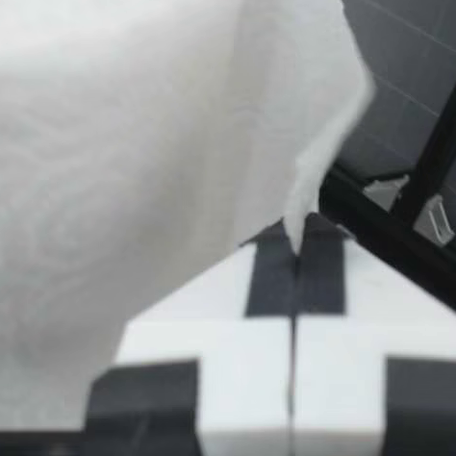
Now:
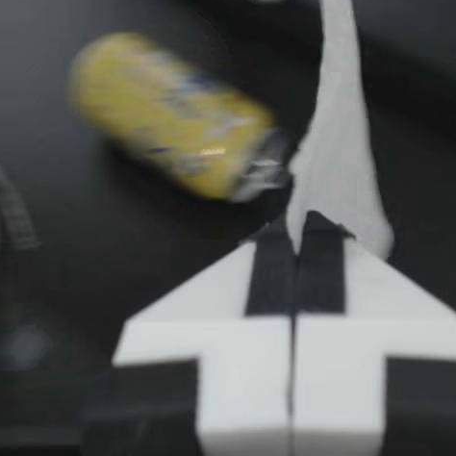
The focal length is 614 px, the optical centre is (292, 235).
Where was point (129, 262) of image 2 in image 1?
out of view
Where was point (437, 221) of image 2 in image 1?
out of view
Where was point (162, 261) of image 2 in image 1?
out of view
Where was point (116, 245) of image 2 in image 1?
out of view
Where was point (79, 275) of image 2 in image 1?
out of view
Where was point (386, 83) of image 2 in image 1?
out of view
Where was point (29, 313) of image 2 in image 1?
out of view
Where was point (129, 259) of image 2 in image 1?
out of view
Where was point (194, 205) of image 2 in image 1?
out of view
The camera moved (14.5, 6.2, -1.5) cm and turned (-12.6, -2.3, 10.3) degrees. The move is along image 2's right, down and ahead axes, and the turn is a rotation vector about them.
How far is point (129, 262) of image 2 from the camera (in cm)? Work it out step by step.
Same point in image 1: out of view, so can't triangulate
Estimated depth ≈ 36.3 cm
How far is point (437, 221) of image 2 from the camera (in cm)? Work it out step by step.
Same point in image 1: out of view, so can't triangulate
Estimated depth ≈ 40.3 cm
